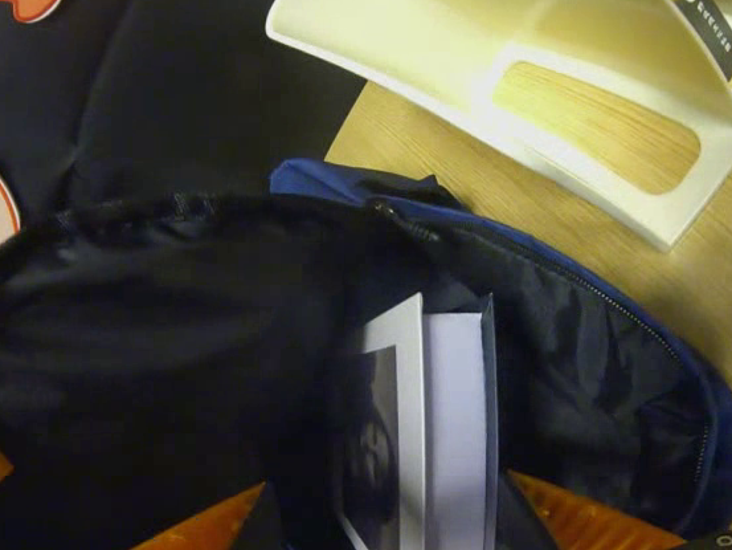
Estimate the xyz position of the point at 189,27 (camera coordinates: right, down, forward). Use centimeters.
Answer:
(-17.4, -28.5, 33.2)

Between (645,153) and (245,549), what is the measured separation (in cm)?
25.9

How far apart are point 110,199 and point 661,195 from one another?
0.507m

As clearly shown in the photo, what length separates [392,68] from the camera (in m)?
0.262

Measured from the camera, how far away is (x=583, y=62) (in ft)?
0.717

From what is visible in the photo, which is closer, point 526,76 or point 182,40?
point 526,76

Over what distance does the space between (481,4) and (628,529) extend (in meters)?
0.344

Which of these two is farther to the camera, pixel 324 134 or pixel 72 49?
pixel 324 134

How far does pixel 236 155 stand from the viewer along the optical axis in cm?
47.7

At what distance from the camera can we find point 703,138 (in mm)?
152

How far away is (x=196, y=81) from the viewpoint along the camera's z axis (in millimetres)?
384

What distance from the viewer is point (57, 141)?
342 mm

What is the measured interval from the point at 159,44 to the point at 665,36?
42.4cm

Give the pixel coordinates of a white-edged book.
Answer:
[438, 468]

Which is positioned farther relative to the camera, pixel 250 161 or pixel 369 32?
pixel 250 161

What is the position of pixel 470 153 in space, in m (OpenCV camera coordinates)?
(0.078, -0.105, 0.303)

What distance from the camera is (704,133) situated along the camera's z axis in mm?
151

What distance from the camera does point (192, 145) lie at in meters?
0.439
